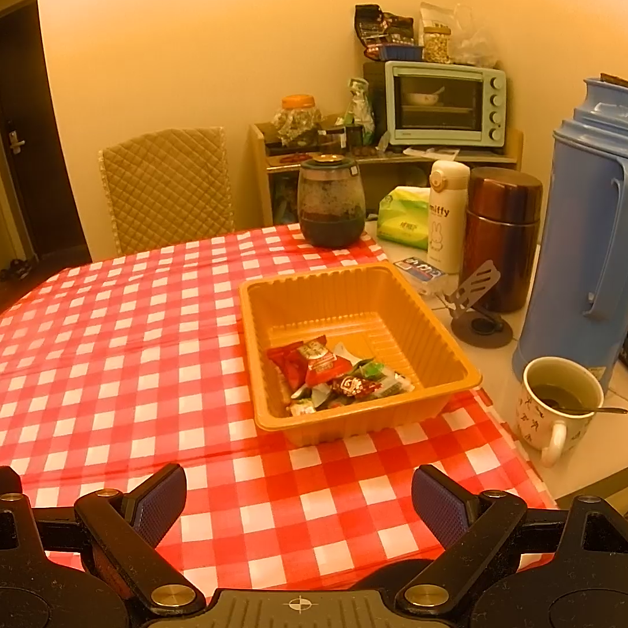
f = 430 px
Which of these is closer to the viewer: the blue thermos or the orange plastic tray? Reply in plain English.
The blue thermos is nearer the lens.
To pick up the orange plastic tray, how wide is it across? Reply in plain English.
I'd estimate 21.7 cm.
Which of these two is further from the camera: the white bottle, the brown flask? Reply in plain English.
The white bottle is farther.
How much distance separates the camera from the dark jar? Reply in plain English.
It's 73.0 cm away.
